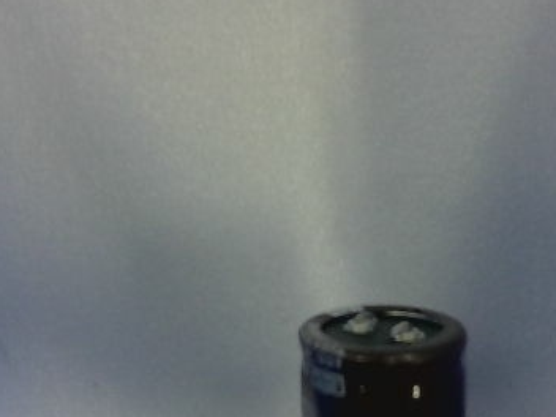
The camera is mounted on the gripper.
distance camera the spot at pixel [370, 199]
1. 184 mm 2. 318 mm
1. 184 mm
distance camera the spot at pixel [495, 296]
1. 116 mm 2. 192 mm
2. 192 mm
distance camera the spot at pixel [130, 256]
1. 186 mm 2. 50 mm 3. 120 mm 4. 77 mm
1. 186 mm
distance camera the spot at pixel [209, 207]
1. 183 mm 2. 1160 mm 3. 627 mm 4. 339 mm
1. 183 mm
